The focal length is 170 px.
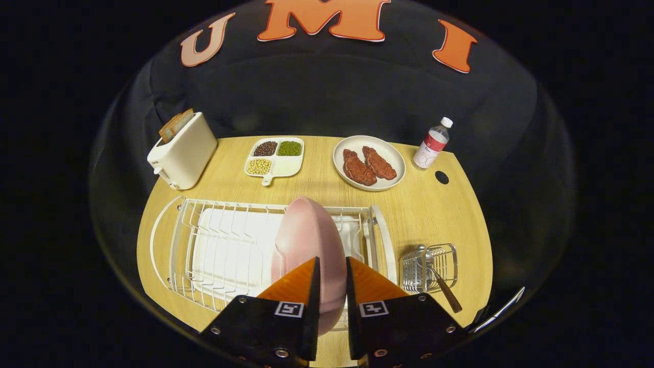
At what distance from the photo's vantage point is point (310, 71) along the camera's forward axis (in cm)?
33.9

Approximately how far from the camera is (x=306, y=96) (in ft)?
1.37

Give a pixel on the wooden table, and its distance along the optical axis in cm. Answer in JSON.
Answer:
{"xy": [434, 214], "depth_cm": 35.1}

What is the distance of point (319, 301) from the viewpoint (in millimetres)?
75

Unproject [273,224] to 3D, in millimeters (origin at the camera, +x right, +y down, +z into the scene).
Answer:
(-114, 74, 304)

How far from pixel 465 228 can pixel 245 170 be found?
59.6 centimetres

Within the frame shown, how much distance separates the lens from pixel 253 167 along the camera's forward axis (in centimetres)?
38.6

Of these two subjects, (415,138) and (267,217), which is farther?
(415,138)

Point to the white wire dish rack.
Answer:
(224,246)

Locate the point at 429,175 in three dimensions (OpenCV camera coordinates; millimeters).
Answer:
(283, -52, 426)

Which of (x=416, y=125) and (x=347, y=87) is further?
(x=416, y=125)

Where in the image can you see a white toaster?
(183,151)

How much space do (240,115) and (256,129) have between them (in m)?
0.09

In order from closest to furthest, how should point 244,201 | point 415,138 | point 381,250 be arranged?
1. point 381,250
2. point 244,201
3. point 415,138

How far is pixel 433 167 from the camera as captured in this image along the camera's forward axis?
0.45 meters

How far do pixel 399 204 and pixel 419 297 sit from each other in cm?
32.1

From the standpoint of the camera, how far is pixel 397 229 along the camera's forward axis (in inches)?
12.84

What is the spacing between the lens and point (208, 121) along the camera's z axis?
478 mm

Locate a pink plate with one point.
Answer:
(306, 240)

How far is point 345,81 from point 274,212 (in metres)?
0.43

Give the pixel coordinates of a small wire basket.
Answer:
(428, 265)

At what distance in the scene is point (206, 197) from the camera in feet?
1.09

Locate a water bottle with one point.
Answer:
(431,142)
